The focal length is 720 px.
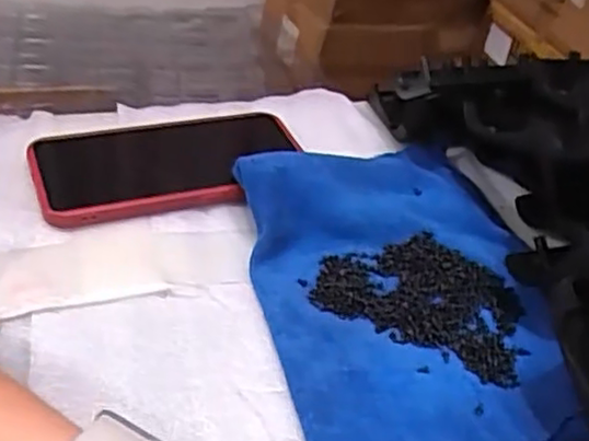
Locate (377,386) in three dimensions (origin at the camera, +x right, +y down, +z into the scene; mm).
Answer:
(39, 78, 341)

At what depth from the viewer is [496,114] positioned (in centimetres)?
41.3

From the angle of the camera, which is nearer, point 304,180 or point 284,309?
point 284,309

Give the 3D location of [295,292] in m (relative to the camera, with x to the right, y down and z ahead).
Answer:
(0.000, 0.038, 0.381)

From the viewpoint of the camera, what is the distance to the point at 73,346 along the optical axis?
1.134 feet

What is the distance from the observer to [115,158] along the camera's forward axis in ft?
1.518

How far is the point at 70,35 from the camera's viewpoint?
5.111ft

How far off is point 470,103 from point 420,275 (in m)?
0.104

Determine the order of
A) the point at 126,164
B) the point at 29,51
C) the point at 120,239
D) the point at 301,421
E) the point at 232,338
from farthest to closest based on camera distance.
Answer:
the point at 29,51 > the point at 126,164 > the point at 120,239 > the point at 232,338 > the point at 301,421

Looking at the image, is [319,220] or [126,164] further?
[126,164]

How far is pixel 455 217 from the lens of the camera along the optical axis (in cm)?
43.6

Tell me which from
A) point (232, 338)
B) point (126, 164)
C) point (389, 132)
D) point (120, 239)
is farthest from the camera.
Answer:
point (389, 132)

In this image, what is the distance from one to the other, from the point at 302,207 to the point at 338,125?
12.7 centimetres

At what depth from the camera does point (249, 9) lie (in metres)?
1.727

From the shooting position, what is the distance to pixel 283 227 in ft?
1.319

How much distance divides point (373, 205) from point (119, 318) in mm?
163

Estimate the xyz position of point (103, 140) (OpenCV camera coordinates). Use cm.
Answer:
(-12.0, -5.0, 45.5)

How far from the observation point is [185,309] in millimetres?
371

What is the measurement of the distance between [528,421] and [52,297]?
0.236 metres

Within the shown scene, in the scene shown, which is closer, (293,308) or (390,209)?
(293,308)

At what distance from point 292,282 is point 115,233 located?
10.4 centimetres

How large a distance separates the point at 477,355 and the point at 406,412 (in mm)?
55

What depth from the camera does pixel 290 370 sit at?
34.2 centimetres
